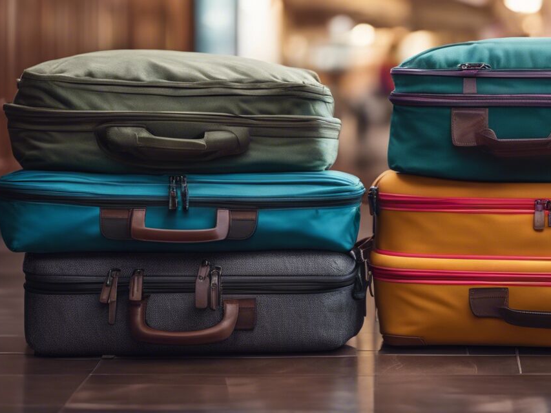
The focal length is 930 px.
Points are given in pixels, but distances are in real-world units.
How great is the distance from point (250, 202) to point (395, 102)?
372 mm

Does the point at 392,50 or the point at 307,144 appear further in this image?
the point at 392,50

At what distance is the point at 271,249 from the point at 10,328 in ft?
2.51

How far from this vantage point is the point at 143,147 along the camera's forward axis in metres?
1.85

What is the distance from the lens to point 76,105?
1901 millimetres

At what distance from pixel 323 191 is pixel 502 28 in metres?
4.29

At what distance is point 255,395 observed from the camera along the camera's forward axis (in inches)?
65.2

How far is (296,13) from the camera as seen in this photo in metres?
5.80

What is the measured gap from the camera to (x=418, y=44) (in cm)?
583

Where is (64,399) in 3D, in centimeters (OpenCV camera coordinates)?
(-37, 34, 166)

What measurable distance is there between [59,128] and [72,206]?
16cm

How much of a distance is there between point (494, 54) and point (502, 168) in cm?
24

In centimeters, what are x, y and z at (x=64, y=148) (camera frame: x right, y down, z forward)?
(-43, -12, 191)

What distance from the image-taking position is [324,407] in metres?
1.58

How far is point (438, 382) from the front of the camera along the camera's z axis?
1.72 metres

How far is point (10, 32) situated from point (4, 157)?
2.14 feet

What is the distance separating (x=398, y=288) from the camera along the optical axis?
6.38ft

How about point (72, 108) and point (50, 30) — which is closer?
point (72, 108)

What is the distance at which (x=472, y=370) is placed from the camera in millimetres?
1807

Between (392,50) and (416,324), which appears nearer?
(416,324)

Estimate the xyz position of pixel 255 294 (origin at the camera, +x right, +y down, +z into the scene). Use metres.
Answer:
(-0.04, 0.18, 1.92)
